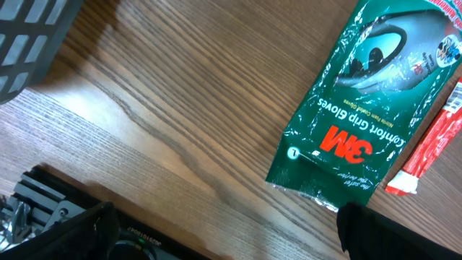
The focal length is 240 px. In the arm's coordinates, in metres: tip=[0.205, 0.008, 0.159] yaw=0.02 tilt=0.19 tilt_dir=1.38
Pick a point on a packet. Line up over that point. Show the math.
Packet: pixel (445, 127)
Going straight down, the gripper lands at: (224, 118)
Offset right in the image ≈ 0.255 m
Offset up in the image ≈ -0.008 m
Image right, in the arm's axes = (cos(yaw), sin(yaw)) = (cos(0.02), sin(0.02)) = (1.000, 0.020)
Image up, in the arm's axes = (-sin(yaw), cos(yaw)) = (-0.020, 1.000)
Move = offset right × image right + offset up × image up = 0.255 × (1.000, 0.020) + (-0.008) × (-0.020, 1.000) = (0.255, -0.003) m
Goal = tip + move = (0.205, 0.008) + (0.255, -0.003) = (0.460, 0.005) m
Length of the move = √(0.255² + (-0.003)²) = 0.255 m
Lined up before the move (within 0.02 m)? 0.255 ≥ 0.02, so no
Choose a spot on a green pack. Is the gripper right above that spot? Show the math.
Green pack: pixel (393, 61)
Going straight down, the gripper lands at: (224, 118)
Offset right in the image ≈ 0.171 m
Offset up in the image ≈ 0.064 m
Image right, in the arm's axes = (cos(yaw), sin(yaw)) = (cos(0.02), sin(0.02)) = (1.000, 0.020)
Image up, in the arm's axes = (-sin(yaw), cos(yaw)) = (-0.020, 1.000)
Move = offset right × image right + offset up × image up = 0.171 × (1.000, 0.020) + 0.064 × (-0.020, 1.000) = (0.170, 0.067) m
Goal = tip + move = (0.205, 0.008) + (0.170, 0.067) = (0.375, 0.075) m
Length of the move = √(0.170² + 0.067²) = 0.183 m
Lined up (within 0.02 m)? 0.183 ≥ 0.02, so no
